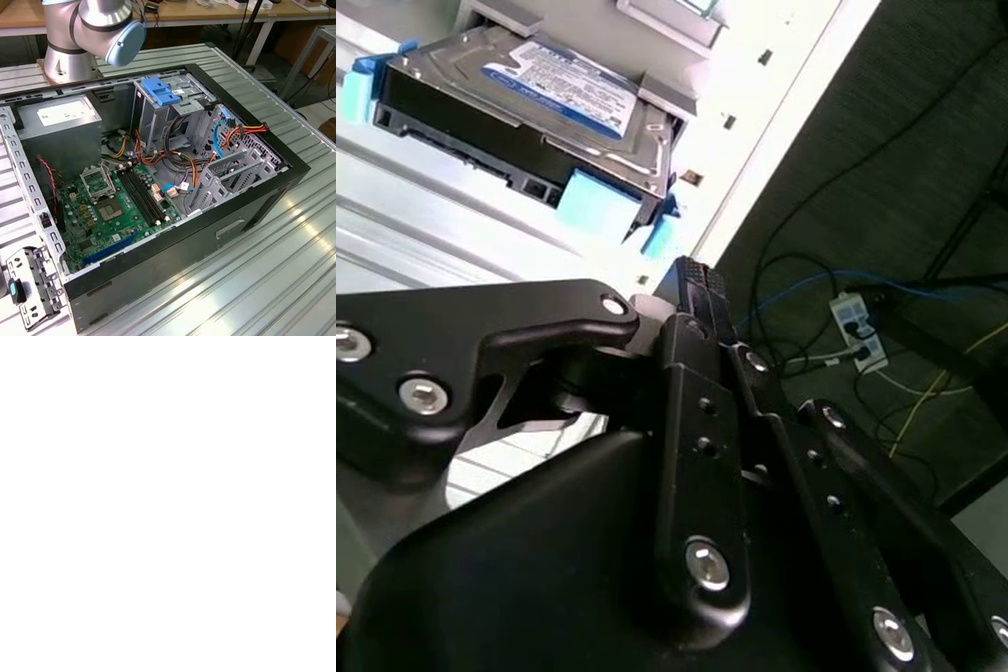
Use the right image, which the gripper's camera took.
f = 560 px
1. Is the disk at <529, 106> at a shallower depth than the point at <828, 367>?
yes
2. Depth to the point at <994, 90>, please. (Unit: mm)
1085 millimeters
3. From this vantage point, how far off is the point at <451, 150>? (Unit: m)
0.189 meters
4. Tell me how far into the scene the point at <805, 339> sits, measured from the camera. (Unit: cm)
141.0 centimeters
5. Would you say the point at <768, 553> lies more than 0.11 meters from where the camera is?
no
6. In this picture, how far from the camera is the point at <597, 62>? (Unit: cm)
30.3 centimeters
